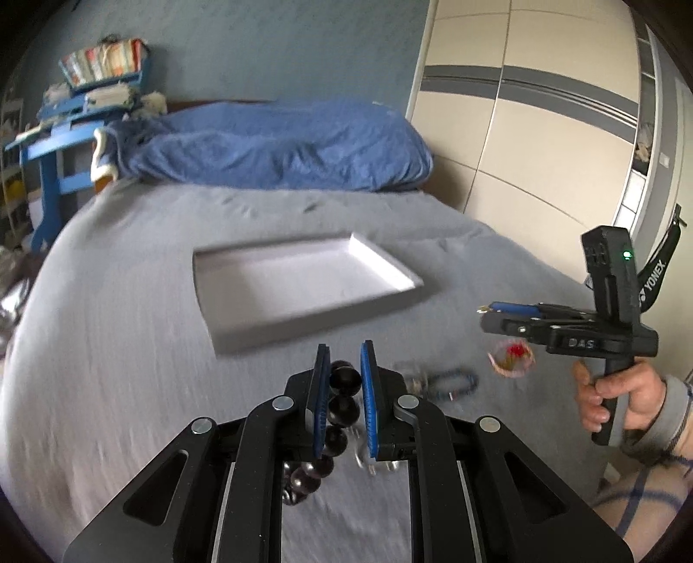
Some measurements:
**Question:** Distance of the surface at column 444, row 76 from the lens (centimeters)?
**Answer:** approx. 140.9 cm

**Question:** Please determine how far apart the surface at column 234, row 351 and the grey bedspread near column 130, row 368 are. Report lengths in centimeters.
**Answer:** approx. 12.3 cm

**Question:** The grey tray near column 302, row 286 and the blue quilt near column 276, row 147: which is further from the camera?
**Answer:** the blue quilt

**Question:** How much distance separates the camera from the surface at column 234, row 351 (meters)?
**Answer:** approx. 0.249 m

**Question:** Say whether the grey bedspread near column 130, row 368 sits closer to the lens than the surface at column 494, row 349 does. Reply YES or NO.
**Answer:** YES

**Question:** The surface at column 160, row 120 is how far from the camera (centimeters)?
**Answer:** approx. 80.2 cm

